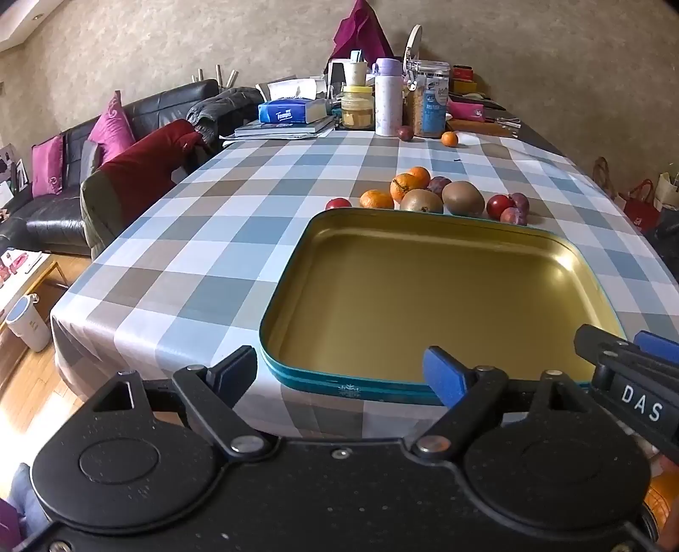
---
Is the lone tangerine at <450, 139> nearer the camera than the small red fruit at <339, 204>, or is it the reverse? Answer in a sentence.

The small red fruit is the nearer one.

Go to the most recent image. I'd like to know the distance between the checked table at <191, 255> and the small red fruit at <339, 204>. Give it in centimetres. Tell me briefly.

Straight line: 19.3 cm.

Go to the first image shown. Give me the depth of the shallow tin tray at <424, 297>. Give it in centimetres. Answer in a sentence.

I'd say 28.7 cm.

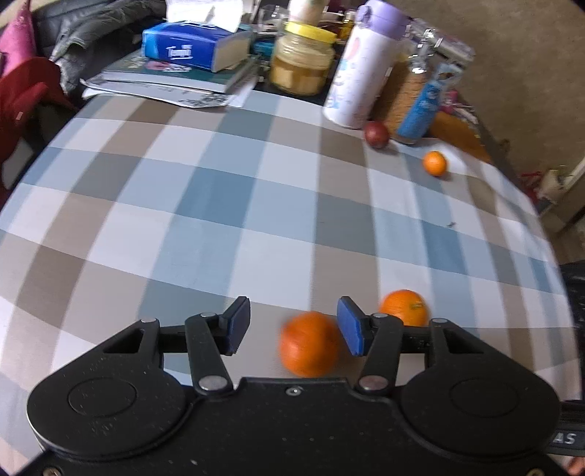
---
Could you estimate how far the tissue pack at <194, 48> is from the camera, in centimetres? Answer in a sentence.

I'd say 31.4 cm.

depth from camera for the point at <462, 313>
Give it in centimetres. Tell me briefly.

About 24.0 cm.

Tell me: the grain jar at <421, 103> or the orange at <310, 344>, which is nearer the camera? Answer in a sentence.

It's the orange.

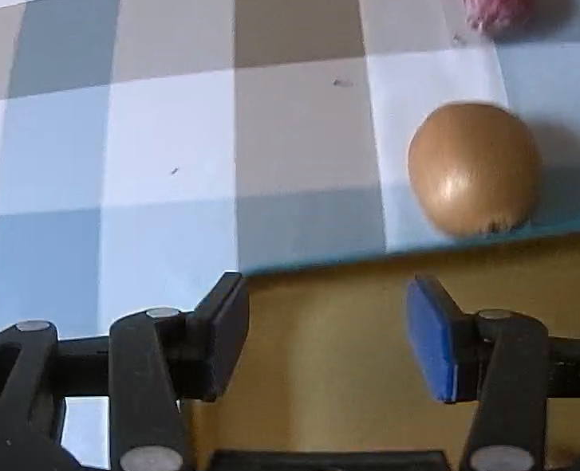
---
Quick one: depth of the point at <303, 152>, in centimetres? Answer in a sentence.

I'd say 26.3 cm.

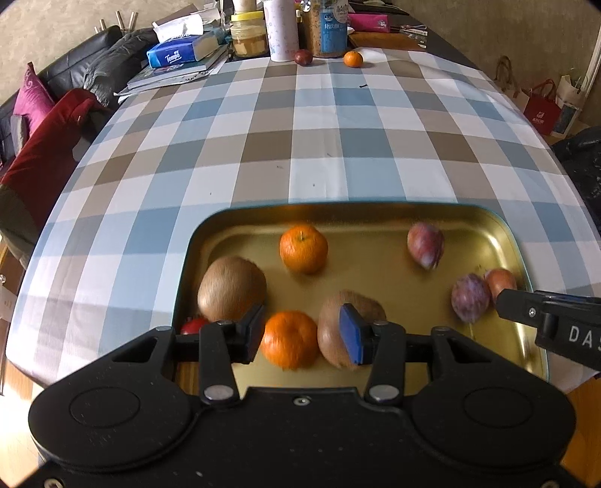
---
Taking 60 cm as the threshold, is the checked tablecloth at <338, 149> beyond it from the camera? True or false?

false

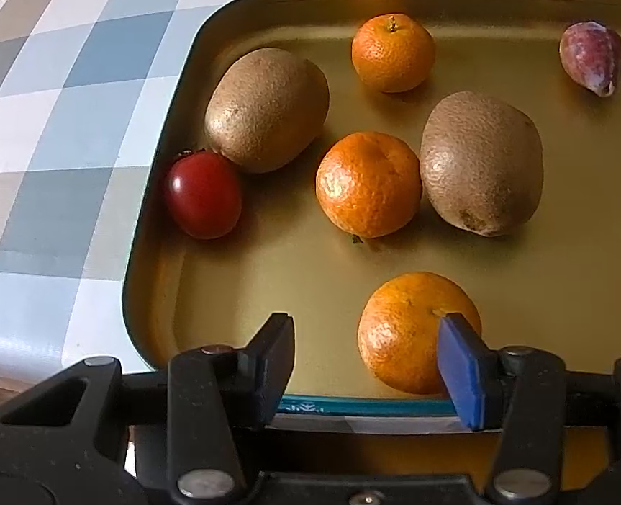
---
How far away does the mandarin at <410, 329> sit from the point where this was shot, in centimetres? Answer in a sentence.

I'd estimate 17.3 cm.

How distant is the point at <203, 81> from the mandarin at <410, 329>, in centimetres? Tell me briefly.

Roughly 17.2 cm.

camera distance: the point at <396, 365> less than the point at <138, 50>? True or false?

true

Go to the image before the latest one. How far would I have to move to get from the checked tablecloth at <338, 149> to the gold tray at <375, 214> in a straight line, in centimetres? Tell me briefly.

Around 12.3 cm.

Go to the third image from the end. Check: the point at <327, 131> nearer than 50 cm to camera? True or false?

true

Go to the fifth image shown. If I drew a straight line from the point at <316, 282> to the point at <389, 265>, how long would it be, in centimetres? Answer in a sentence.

It's about 3.1 cm.

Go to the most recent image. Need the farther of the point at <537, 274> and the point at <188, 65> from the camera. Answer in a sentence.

That would be the point at <188, 65>.

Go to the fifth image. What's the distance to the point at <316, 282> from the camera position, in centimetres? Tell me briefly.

Approximately 22.4 cm.

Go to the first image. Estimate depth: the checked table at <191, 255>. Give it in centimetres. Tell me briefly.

Roughly 36.0 cm.

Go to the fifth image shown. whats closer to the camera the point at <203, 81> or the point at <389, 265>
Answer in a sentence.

Pretty sure it's the point at <389, 265>.

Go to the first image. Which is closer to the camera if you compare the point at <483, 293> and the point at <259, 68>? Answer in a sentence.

I'd say the point at <483, 293>.

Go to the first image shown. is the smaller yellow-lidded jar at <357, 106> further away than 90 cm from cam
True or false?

false

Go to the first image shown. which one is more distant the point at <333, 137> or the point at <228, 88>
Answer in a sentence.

The point at <228, 88> is the farther one.

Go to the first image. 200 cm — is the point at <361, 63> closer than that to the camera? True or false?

true

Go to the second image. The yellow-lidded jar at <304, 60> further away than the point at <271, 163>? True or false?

true

